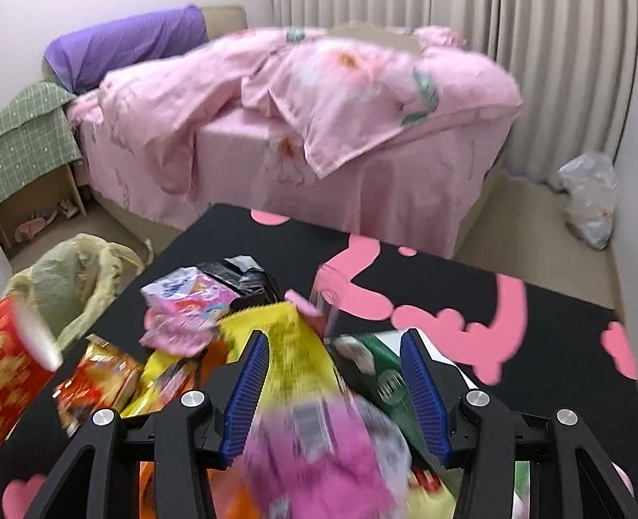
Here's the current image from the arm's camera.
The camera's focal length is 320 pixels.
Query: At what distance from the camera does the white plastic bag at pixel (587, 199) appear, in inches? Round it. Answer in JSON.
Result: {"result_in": 43}
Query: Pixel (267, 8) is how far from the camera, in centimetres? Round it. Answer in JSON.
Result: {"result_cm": 210}
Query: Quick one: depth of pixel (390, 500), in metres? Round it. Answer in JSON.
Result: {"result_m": 0.11}
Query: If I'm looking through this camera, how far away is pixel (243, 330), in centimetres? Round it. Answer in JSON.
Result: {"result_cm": 16}
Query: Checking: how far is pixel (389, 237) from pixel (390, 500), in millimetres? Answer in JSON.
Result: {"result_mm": 327}
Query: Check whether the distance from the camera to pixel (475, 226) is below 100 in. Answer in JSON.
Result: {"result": true}
